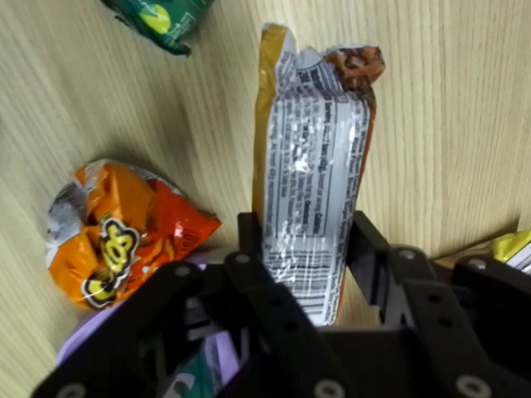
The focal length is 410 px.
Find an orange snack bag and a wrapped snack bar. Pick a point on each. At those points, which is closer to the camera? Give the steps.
Orange snack bag: at (119, 238), depth ≈ 20.7 cm
Wrapped snack bar: at (313, 149), depth ≈ 13.8 cm
Comparison: 13.8 < 20.7
Answer: wrapped snack bar
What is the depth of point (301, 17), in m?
0.219
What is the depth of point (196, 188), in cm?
26.7
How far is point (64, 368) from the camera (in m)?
0.085
